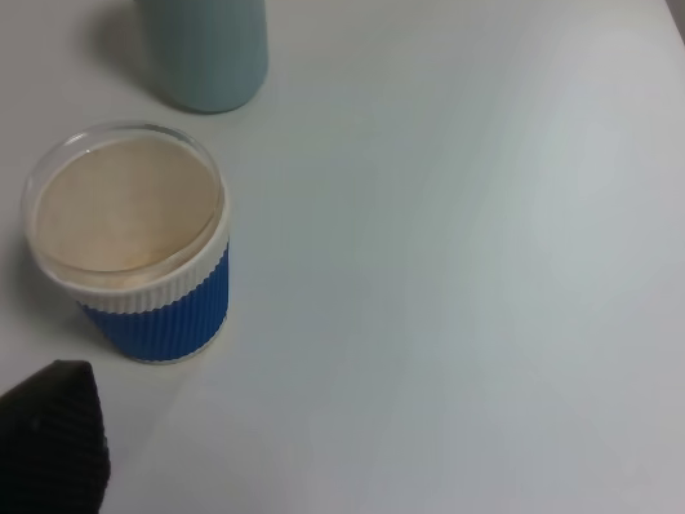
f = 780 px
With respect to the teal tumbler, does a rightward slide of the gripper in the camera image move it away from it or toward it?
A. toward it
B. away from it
B
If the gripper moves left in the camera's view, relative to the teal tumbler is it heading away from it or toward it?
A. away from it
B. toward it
B
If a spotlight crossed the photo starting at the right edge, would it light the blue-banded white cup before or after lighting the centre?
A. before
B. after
B
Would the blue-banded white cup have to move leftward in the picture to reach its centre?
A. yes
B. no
B
